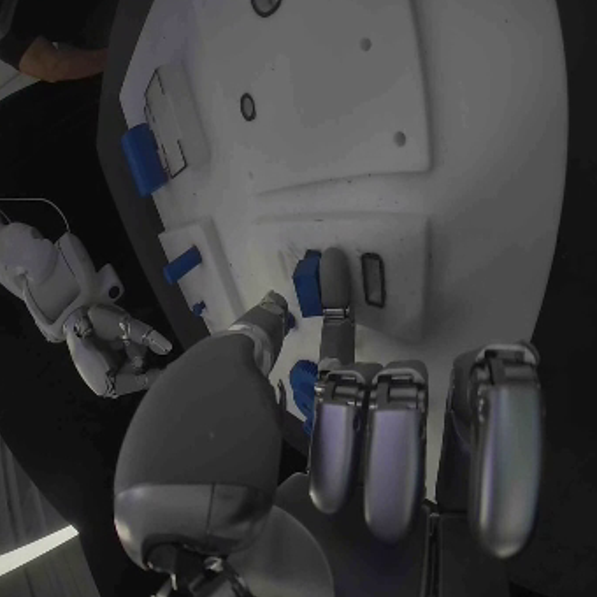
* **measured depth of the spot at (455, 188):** 7.9 centimeters
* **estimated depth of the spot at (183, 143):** 15.8 centimeters
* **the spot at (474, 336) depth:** 9.6 centimeters
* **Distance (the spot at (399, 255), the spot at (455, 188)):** 3.4 centimeters
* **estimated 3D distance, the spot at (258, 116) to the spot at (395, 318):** 11.2 centimeters
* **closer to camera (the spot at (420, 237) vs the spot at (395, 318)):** The spot at (420, 237)
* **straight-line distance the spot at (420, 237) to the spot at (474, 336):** 4.9 centimeters
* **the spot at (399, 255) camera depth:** 10.1 centimeters
